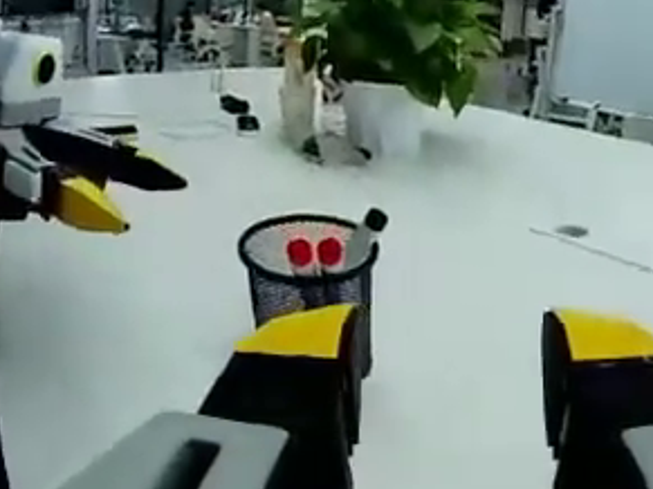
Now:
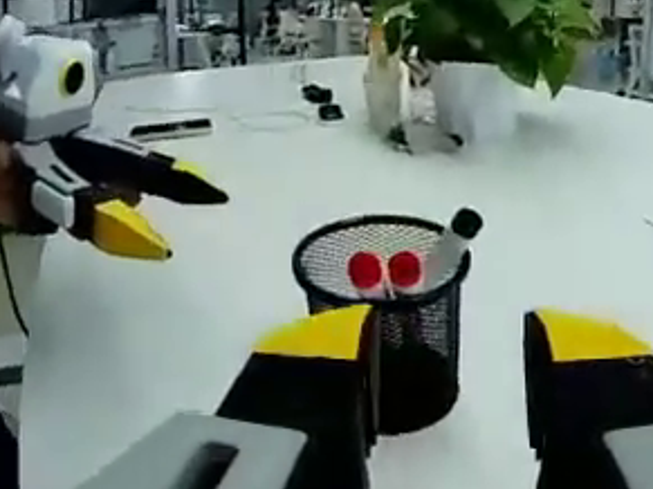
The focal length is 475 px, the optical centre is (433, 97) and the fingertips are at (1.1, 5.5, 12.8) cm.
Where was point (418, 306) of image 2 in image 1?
[338, 281]
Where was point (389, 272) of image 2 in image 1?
[318, 254]
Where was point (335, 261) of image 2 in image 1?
[275, 245]
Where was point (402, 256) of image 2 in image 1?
[328, 242]
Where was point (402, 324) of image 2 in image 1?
[327, 298]
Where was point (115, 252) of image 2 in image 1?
[80, 226]
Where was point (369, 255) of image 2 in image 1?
[302, 241]
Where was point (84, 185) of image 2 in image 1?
[51, 164]
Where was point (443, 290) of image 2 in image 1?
[357, 271]
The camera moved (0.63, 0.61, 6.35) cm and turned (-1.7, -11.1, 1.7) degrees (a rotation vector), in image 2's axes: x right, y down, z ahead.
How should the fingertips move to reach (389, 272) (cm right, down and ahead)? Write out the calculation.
In image 1: (318, 254)
Lens distortion: too large to triangulate
Depth by eye ≈ 18.8 cm
Right of the camera ≈ -1.9 cm
Down from the camera ≈ 7.3 cm
Offset = (right, down, depth) - fingertips = (-1.9, 7.3, 18.8) - (1.1, 5.5, 12.8) = (-3.0, 1.8, 6.0) cm
Between the fingers? no
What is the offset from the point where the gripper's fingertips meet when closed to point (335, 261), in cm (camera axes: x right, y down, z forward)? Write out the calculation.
In image 1: (275, 245)
Lens distortion: too large to triangulate
Depth by eye ≈ 24.8 cm
Right of the camera ≈ -5.5 cm
Down from the camera ≈ 9.1 cm
Offset = (right, down, depth) - fingertips = (-5.5, 9.1, 24.8) - (1.1, 5.5, 12.8) = (-6.6, 3.6, 12.0) cm
Between the fingers? no
